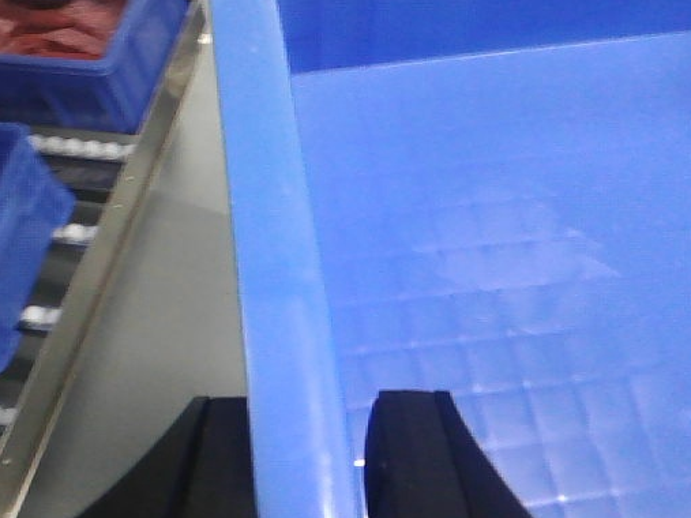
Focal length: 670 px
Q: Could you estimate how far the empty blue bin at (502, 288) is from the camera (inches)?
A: About 11.7in.
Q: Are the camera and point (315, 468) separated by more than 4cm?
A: Yes.
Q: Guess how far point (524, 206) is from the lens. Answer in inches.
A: About 12.3in.
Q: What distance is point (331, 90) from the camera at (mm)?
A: About 337mm.
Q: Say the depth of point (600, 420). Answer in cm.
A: About 26.9cm.
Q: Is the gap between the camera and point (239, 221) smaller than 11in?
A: Yes.
